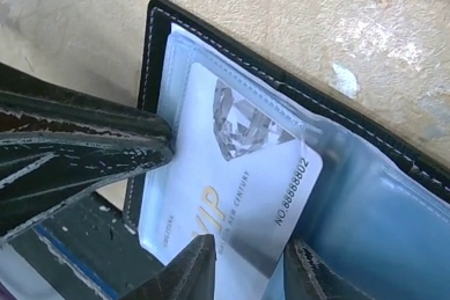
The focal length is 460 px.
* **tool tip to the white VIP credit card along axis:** 1.3 centimetres.
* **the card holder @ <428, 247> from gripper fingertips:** 5.8 centimetres.
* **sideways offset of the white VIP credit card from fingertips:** 0.1 centimetres left.
